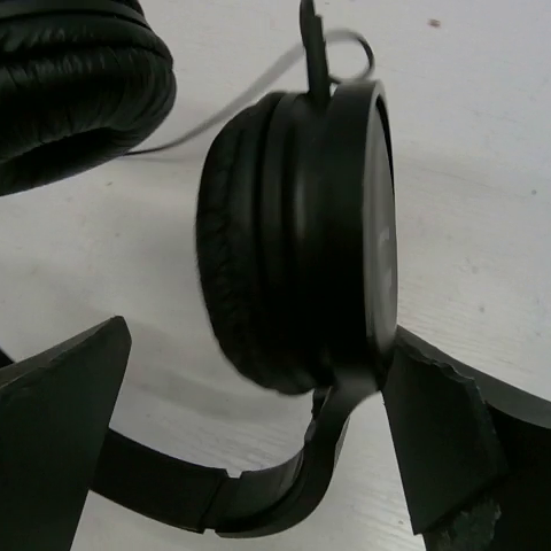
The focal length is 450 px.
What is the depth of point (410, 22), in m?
0.286
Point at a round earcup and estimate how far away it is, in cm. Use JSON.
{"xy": [253, 341], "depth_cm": 10.4}
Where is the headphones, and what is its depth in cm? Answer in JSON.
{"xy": [54, 86], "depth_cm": 9.0}
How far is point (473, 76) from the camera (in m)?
0.277
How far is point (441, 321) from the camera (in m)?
0.254
